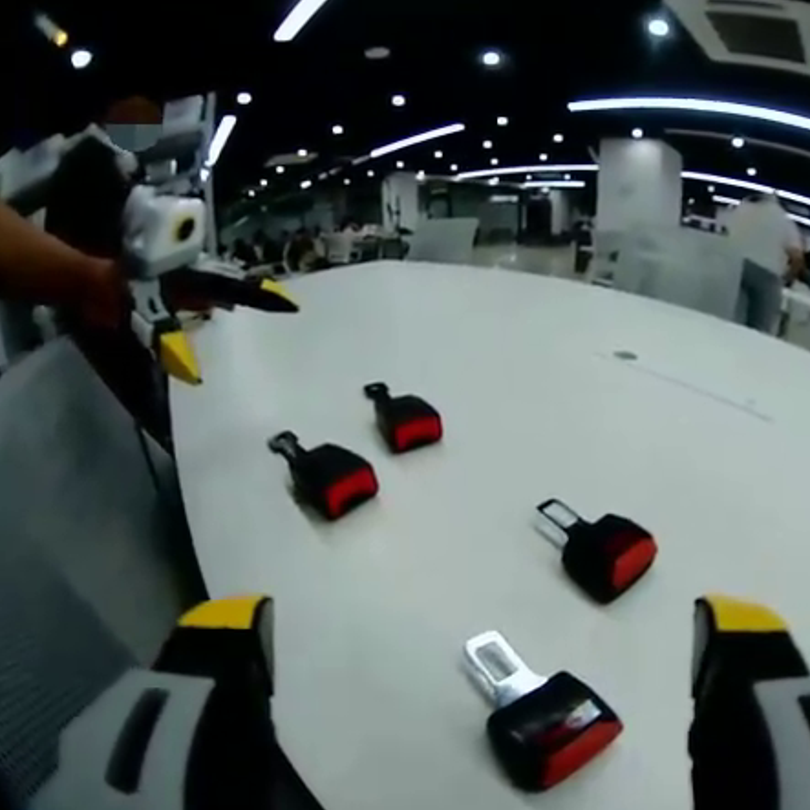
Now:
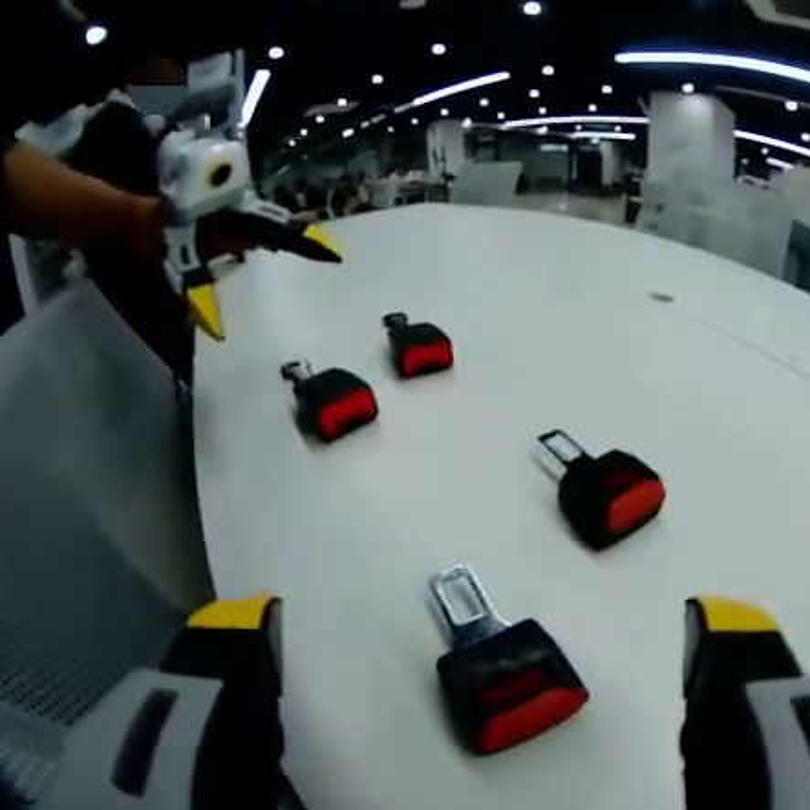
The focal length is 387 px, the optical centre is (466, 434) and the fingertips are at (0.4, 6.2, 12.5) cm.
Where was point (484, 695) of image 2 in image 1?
[539, 740]
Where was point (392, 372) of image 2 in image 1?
[383, 445]
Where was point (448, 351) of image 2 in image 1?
[438, 425]
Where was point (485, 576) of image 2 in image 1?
[511, 639]
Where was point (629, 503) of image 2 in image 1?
[629, 561]
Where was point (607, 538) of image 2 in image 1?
[612, 593]
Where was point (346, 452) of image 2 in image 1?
[351, 529]
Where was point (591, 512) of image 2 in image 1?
[596, 572]
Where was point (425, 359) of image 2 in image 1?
[416, 433]
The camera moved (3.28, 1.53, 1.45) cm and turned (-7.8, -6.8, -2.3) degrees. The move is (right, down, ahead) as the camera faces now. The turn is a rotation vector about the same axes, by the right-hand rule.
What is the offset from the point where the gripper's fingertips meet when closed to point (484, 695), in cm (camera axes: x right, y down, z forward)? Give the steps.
In image 1: (539, 740)
Lens distortion: too large to triangulate
Estimated depth: about 11.6 cm
Right of the camera: about 0.7 cm
Down from the camera: about 9.4 cm
From the fingertips = (right, down, depth) - fingertips = (0.7, 9.4, 11.6) - (0.4, 6.2, 12.5) = (0.3, 3.2, -0.9) cm
Would closing now pinch that exact spot? no
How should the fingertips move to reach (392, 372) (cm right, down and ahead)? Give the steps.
In image 1: (383, 445)
Lens distortion: small
With the camera's turn undone = (383, 445) rotated by (7.8, 6.8, 2.3) degrees = (430, 390)
Parallax in x = 430 - 392 = 38 px
Pixels from centre = 430 - 466 = -36 px
Depth = (focal length * move right - pixels from centre * move ahead) / parallax = (387 * 3.28 - (-36) * 1.45) / 38 = (1269.36 - (-52.2)) / 38 = 1321.56 / 38 = 34.8 cm
Right of the camera: about -6.8 cm
Down from the camera: about -5.7 cm
From the fingertips = (right, down, depth) - fingertips = (-6.8, -5.7, 34.8) - (0.4, 6.2, 12.5) = (-7.2, -11.9, 22.3) cm
Would closing now pinch that exact spot? no
